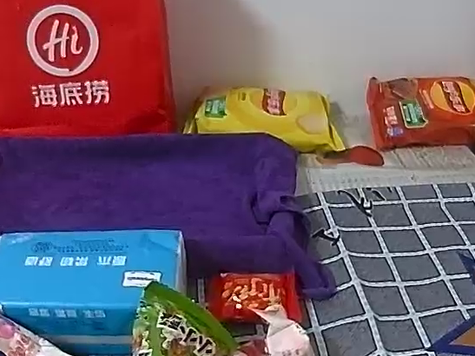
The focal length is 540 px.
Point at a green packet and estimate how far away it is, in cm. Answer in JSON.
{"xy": [180, 336], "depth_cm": 31.9}
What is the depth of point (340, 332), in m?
0.391
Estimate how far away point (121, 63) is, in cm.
57.6
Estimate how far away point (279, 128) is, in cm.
63.2
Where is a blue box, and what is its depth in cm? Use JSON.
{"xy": [74, 289], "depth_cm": 35.8}
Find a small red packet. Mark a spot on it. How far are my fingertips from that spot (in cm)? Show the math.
Where the fingertips would meet: at (243, 347), depth ≈ 12.9 cm
Small red packet: at (237, 297), depth ≈ 40.5 cm
Forward = object depth - fingertip depth = 40.5 - 12.9 = 27.6 cm
Right of the fingertips ≈ -0.2 cm
Down from the fingertips ≈ 3.8 cm
Straight-line distance = √(forward² + right² + down²) = √(27.6² + (-0.2)² + 3.8²) = 27.9 cm
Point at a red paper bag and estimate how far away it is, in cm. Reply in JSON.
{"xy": [63, 10], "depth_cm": 53.8}
